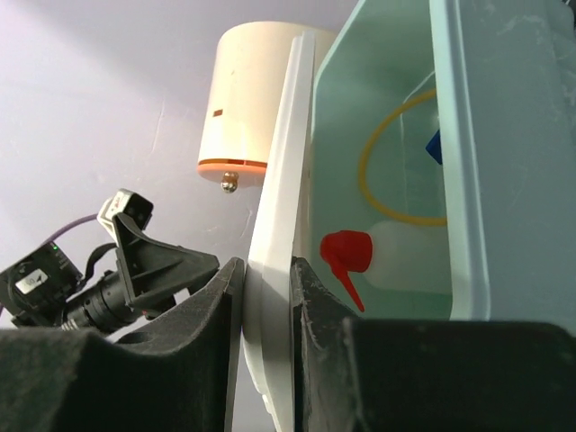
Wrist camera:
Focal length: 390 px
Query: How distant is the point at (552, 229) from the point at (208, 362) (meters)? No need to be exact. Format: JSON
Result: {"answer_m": 0.21}
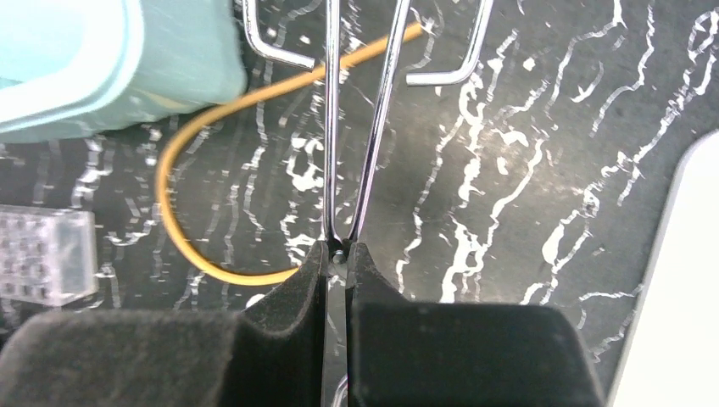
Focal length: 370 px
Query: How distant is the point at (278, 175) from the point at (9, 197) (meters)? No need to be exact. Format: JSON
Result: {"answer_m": 0.27}
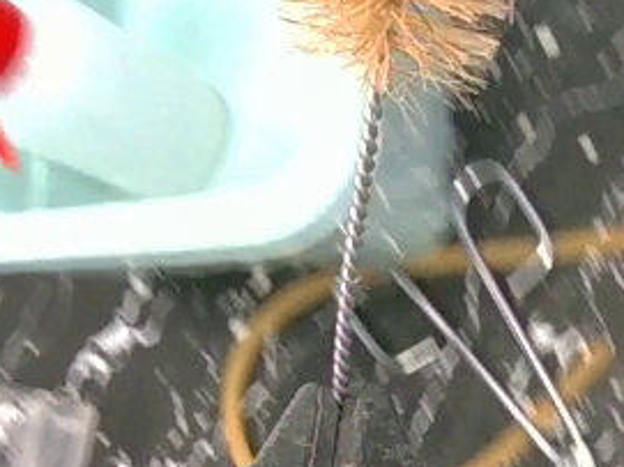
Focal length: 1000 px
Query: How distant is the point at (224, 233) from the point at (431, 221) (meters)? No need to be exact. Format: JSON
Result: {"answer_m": 0.13}
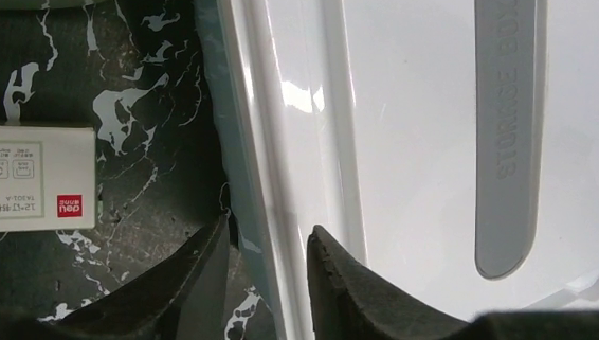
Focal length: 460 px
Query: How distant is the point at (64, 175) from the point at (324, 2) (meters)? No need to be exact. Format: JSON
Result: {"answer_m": 0.17}
